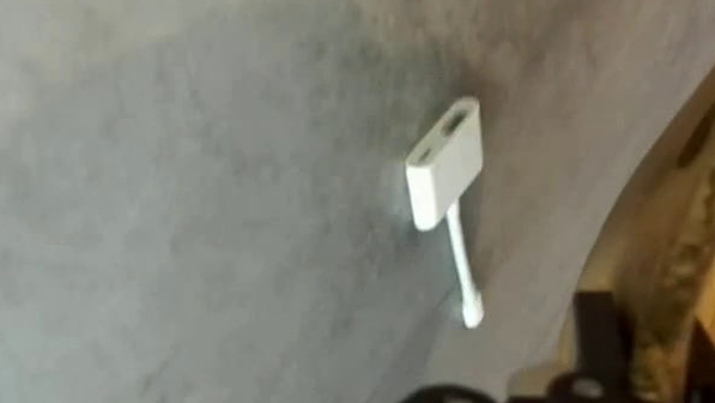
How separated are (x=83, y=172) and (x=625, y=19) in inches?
12.03

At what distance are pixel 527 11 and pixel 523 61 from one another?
20 millimetres

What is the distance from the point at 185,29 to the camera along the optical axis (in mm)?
188

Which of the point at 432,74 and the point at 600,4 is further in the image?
the point at 600,4

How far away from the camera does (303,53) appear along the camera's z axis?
222 mm

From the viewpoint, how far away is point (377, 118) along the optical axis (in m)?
0.26

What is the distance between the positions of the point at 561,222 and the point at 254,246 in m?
0.24

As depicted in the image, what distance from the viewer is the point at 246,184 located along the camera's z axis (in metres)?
0.22

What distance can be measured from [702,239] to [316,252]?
140 millimetres

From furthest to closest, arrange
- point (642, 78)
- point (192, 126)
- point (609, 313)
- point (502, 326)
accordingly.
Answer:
point (642, 78) → point (502, 326) → point (192, 126) → point (609, 313)

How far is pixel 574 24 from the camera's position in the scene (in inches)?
14.28

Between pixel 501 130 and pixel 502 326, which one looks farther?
pixel 502 326

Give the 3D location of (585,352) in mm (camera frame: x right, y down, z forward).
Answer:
(37, 24, 137)

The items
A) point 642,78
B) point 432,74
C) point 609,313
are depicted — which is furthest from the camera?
point 642,78

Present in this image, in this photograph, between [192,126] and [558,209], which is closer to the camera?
[192,126]

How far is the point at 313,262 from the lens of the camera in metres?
0.26

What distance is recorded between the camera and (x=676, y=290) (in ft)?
0.44

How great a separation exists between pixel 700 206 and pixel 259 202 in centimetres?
12.2

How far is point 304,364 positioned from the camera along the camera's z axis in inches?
10.78

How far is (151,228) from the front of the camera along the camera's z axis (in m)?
0.20

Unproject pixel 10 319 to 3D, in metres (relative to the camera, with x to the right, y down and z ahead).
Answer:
(-0.066, 0.023, 0.177)

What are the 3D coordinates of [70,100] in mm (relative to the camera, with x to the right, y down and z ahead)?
(-52, -18, 171)
